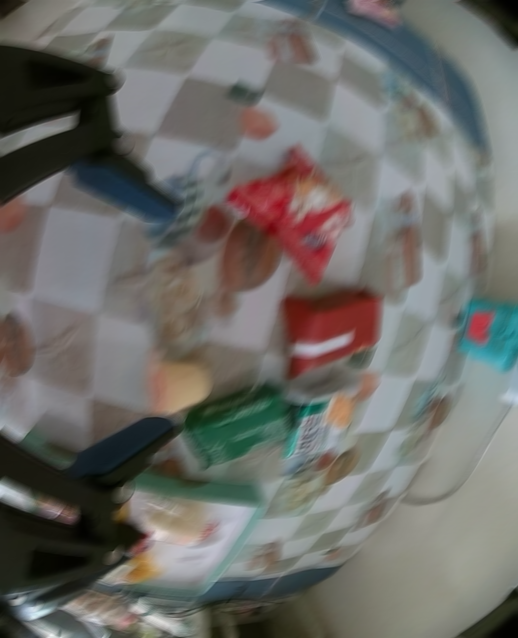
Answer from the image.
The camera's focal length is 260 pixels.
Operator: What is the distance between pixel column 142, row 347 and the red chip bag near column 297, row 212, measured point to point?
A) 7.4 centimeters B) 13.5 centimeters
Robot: B)
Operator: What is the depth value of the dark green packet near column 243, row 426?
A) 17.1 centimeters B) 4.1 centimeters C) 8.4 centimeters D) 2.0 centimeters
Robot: A)
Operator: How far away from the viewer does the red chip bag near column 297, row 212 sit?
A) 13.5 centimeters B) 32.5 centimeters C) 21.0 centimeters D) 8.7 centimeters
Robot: A)
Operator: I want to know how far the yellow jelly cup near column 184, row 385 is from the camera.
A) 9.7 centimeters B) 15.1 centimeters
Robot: B)
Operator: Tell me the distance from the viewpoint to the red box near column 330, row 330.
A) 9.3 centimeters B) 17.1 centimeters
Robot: B)
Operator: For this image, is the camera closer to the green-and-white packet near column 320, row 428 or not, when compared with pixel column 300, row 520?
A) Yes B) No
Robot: A)
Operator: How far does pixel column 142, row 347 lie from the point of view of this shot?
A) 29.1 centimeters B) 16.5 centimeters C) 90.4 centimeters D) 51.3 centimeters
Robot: B)
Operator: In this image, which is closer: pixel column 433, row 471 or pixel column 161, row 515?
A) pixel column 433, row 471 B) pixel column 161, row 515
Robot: B)
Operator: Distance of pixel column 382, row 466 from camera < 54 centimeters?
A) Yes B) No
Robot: A)
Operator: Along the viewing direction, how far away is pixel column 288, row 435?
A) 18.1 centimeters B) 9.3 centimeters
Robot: A)
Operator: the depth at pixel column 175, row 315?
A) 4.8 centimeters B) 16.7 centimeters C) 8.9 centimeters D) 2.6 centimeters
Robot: B)
